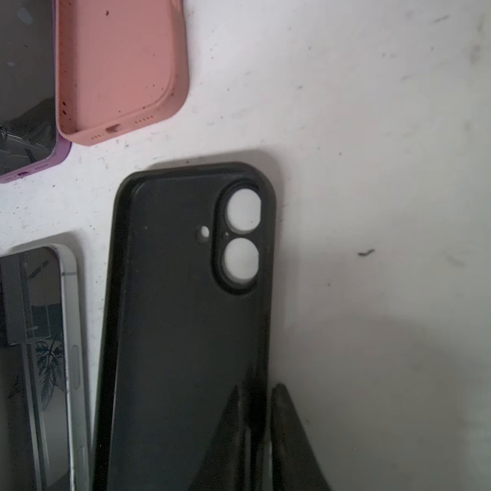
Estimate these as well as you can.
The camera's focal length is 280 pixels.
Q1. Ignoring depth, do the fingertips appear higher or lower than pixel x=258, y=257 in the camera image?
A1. Lower.

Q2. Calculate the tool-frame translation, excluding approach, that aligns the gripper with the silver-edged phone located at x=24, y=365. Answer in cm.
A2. Left by 11.6 cm / down by 2.6 cm.

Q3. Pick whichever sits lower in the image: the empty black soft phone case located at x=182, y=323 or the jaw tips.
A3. The jaw tips.

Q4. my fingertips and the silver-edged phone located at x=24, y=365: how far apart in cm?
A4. ~12.4 cm.

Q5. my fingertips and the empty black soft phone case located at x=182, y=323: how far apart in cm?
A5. ~4.0 cm.

